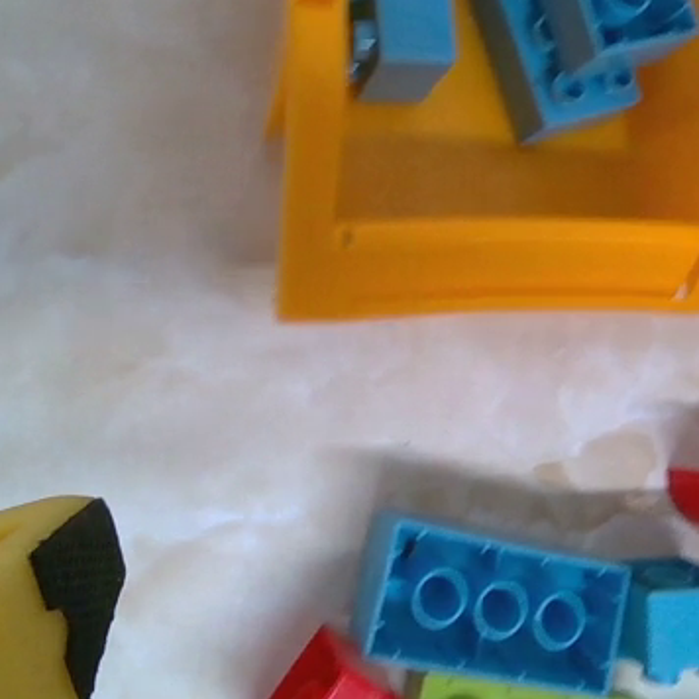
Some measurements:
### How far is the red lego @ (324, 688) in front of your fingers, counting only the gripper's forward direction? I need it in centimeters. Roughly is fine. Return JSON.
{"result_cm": 4}

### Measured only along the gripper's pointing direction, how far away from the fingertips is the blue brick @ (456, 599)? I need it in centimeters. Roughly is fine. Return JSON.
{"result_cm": 6}

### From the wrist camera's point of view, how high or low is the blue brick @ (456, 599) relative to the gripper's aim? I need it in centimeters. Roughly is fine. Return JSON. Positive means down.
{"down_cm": 8}

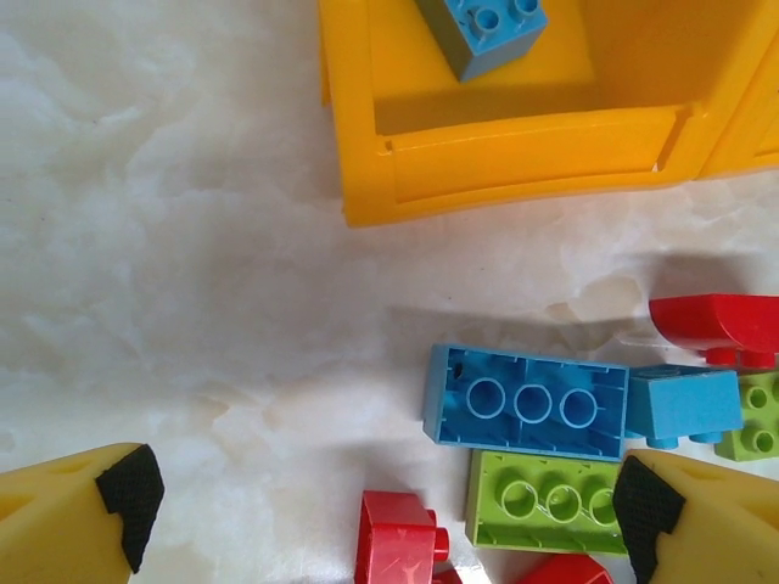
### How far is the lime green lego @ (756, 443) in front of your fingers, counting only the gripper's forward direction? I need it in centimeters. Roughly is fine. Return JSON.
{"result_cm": 7}

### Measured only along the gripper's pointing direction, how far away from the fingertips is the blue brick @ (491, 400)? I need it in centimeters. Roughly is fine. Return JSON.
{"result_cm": 6}

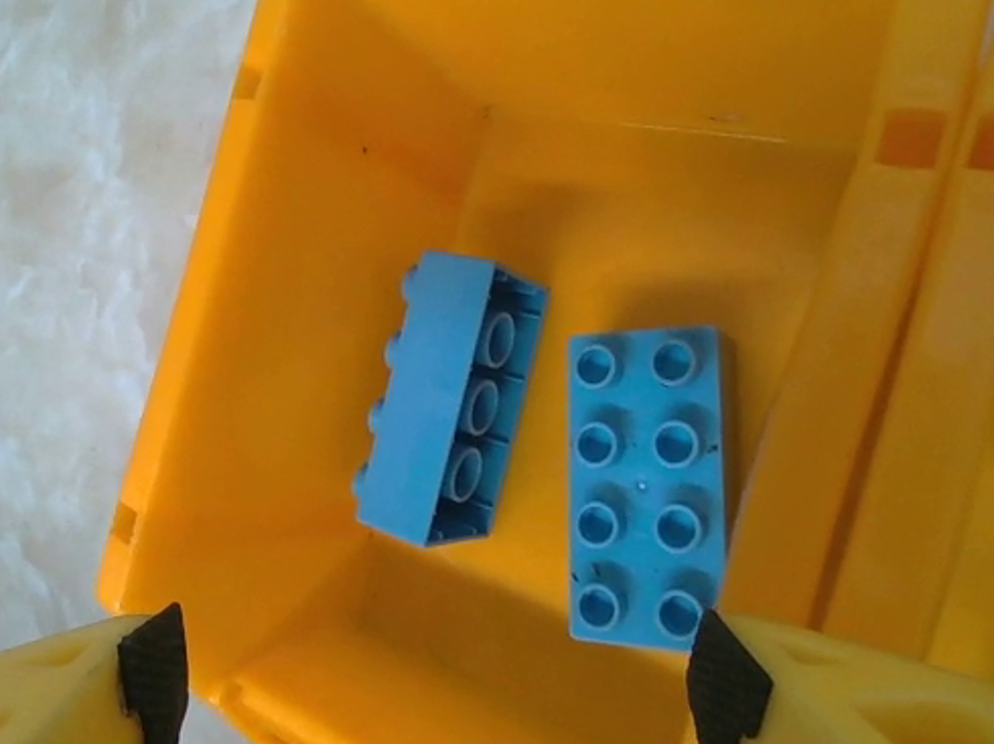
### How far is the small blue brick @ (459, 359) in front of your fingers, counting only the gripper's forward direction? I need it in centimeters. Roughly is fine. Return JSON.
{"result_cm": 9}

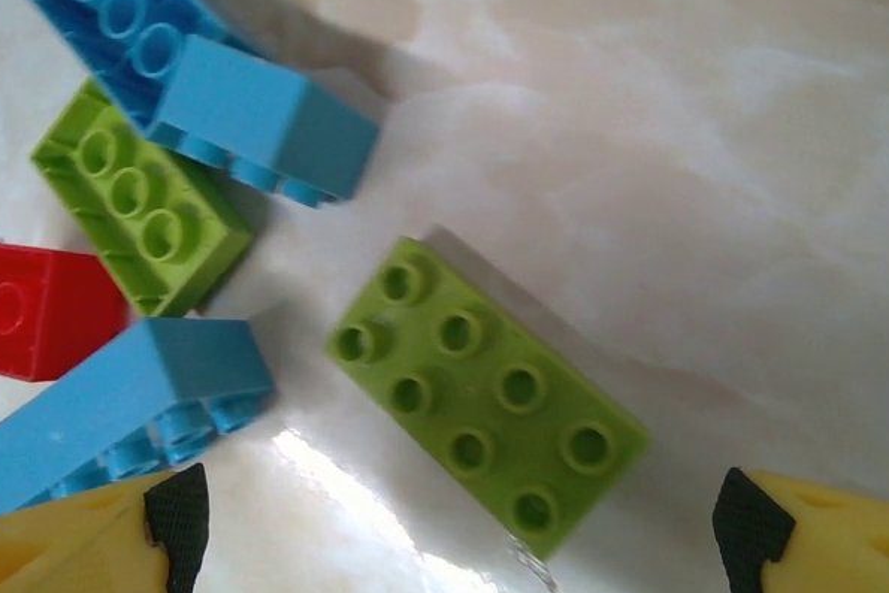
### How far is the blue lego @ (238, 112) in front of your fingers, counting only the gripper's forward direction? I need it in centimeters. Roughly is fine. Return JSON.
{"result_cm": 5}

